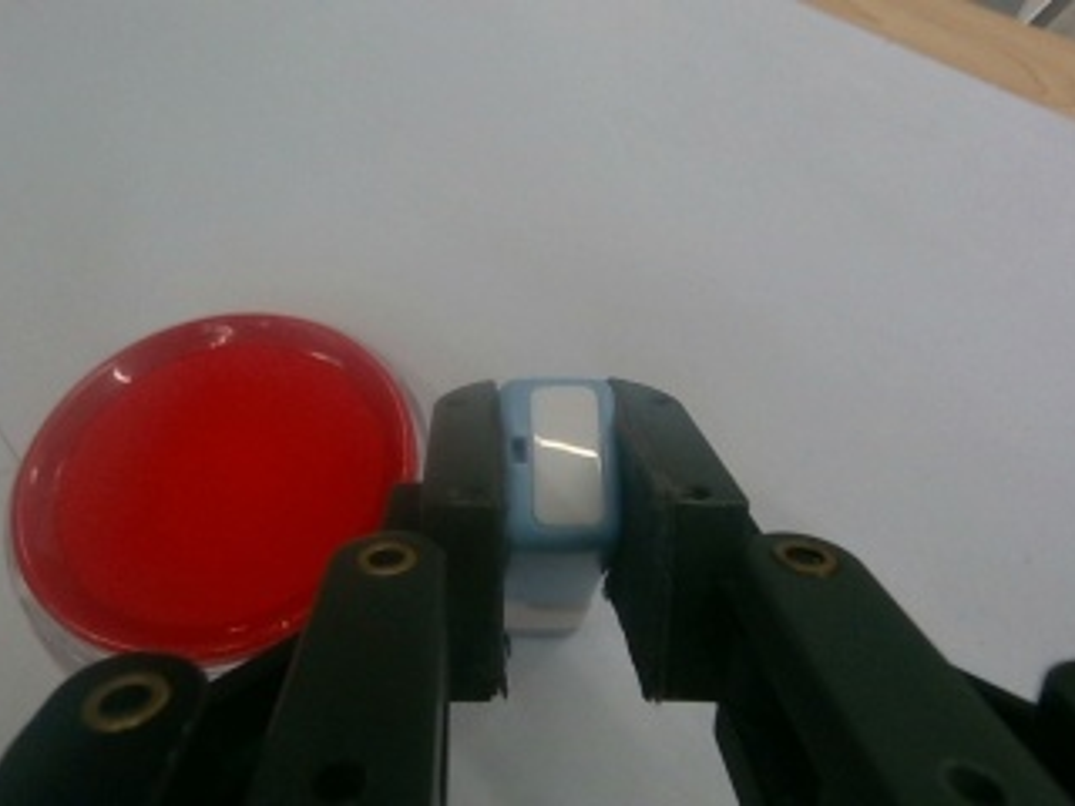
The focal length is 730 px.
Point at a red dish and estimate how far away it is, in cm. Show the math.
Pixel: (223, 455)
Edges: (84, 639), (323, 327)
Apparent span = sqrt((323 - 84)^2 + (639 - 327)^2) = 393 px
True span ≈ 7.4 cm
Depth = focal length * true span / apparent span = 730 * 7.4 / 393 = 13.7 cm
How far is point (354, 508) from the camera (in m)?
0.137
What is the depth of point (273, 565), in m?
0.130
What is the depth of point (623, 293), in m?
0.187
